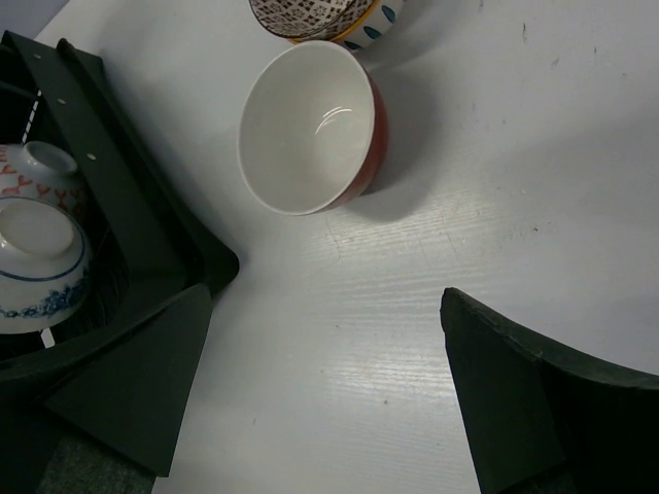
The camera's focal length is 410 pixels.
**Question:** What depth would a depth sensor at the camera report for the red bowl near (309, 129)? Measure in cm.
**Answer:** Its depth is about 33.2 cm.

**Question:** how far away is pixel (344, 35) from pixel (110, 36)
Measure in cm.
**Answer:** Close to 43.0 cm.

**Question:** Which is nearer to the camera, would you say: pixel (612, 191) or pixel (110, 36)?
**Answer:** Looks like pixel (612, 191).

**Question:** Camera-to-pixel (338, 154) range? Measure in cm.
**Answer:** About 32.6 cm.

**Question:** How far away from the viewer does pixel (150, 449) sit? Measure in cm.
**Answer:** Its depth is about 10.4 cm.

**Question:** Can you tell me which is farther away, pixel (344, 298) or pixel (344, 35)?
**Answer:** Looks like pixel (344, 298).

**Question:** From where this photo was taken, how far away is pixel (426, 287)? Measure in cm.
**Answer:** The camera is 28.4 cm from pixel (426, 287).

